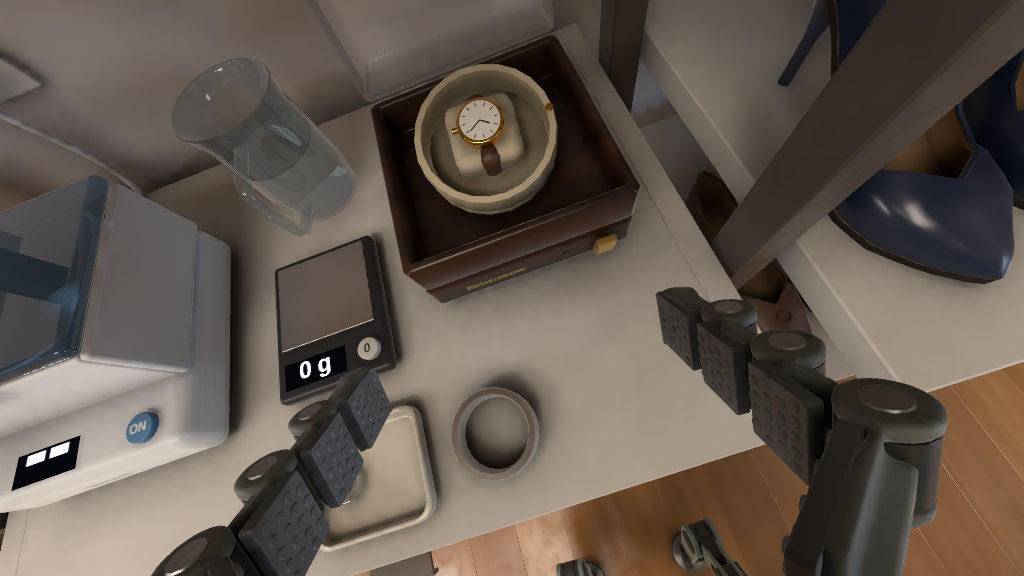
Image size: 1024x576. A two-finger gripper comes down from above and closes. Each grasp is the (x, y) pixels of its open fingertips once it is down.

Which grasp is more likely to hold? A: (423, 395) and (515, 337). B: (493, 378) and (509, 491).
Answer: B

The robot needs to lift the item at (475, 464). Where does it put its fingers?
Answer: [[493, 375], [505, 495]]

